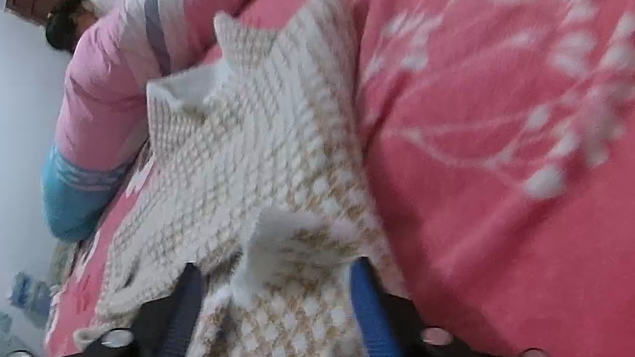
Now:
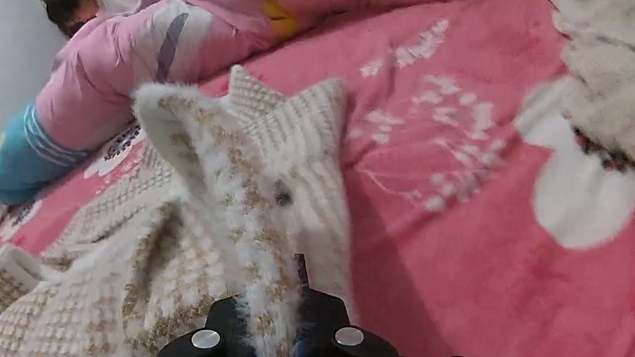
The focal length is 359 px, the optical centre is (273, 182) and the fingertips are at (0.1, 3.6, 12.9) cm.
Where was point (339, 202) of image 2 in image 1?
[370, 228]
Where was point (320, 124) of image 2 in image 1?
[309, 81]
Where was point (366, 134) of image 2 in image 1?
[391, 61]
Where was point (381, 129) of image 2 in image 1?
[413, 45]
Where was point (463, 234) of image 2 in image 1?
[612, 249]
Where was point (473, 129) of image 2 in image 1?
[565, 4]
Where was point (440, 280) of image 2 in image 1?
out of view
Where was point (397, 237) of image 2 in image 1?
[481, 267]
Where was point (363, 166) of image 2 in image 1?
[397, 122]
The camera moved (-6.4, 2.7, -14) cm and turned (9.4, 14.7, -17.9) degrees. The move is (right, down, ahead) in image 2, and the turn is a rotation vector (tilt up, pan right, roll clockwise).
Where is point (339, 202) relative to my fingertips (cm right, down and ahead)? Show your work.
Same point in image 1: (370, 228)
Lens distortion: small
With the camera's turn undone = (370, 228) rotated by (-9.4, -14.7, 17.9) degrees = (251, 301)
Parallax in y = 301 - 202 = 99 px
Pixels from centre = 301 - 182 = 119 px
Depth = (focal length · move down - pixels from centre · move ahead) / parallax = (359 · 2.7 - 119 · (-14)) / 99 = (969.3 - (-1666)) / 99 = 2635.3 / 99 = 26.6 cm
Right of the camera = (x - centre x) · depth / focal length = (339 - 273) · 26.6 / 359 = 4.9 cm
Down from the camera = (y - centre y) · depth / focal length = (202 - 182) · 26.6 / 359 = 1.5 cm
Offset = (right, down, depth) - fingertips = (4.9, 1.5, 26.6) - (0.1, 3.6, 12.9) = (4.8, -2.1, 13.7) cm
Between the fingers? no
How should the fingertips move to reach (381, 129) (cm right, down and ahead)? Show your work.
Same point in image 1: (413, 45)
Lens distortion: too large to triangulate
Estimated depth ≈ 34.5 cm
Right of the camera ≈ 10.8 cm
Down from the camera ≈ -5.2 cm
Offset = (right, down, depth) - fingertips = (10.8, -5.2, 34.5) - (0.1, 3.6, 12.9) = (10.7, -8.8, 21.6) cm
Between the fingers? no
